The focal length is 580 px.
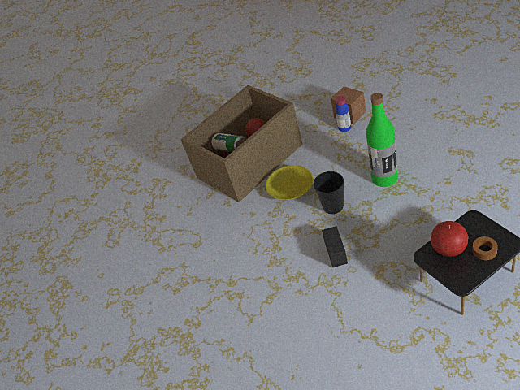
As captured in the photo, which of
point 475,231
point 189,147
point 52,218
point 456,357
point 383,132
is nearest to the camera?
point 456,357

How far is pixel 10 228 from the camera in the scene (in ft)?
6.277

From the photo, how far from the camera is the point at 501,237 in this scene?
1341 mm

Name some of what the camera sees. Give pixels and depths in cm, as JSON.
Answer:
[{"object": "plate", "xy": [289, 182], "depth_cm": 176.5}]

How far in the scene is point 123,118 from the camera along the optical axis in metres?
2.206

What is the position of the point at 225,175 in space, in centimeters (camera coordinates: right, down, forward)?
(-10.2, -5.6, 169.8)

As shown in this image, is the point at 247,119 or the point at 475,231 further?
the point at 247,119

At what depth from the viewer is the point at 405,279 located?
1.447 metres

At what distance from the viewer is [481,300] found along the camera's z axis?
1361mm

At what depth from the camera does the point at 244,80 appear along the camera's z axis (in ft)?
7.202

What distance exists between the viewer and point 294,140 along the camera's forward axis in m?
1.838

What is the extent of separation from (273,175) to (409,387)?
76.4cm

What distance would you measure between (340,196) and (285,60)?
2.727 ft

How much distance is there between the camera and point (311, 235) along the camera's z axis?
5.281 feet

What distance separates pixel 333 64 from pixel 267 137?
1.862ft

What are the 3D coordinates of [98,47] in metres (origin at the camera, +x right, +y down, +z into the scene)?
(-0.737, -0.674, 2.637)

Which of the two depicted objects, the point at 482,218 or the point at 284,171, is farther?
the point at 284,171

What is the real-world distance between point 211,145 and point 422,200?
2.223 feet
